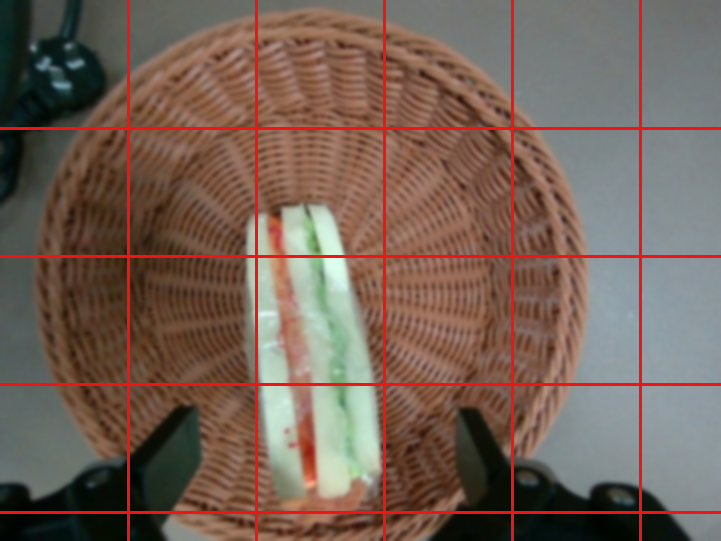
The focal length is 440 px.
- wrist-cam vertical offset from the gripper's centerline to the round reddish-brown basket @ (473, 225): 6.5 centimeters up
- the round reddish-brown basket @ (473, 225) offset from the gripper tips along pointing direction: 11.4 centimeters
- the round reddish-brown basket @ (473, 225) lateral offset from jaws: 8.0 centimeters right
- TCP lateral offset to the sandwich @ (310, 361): 1.1 centimeters left
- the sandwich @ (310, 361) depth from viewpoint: 18.8 centimeters
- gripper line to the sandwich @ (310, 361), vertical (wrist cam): 1.2 centimeters up
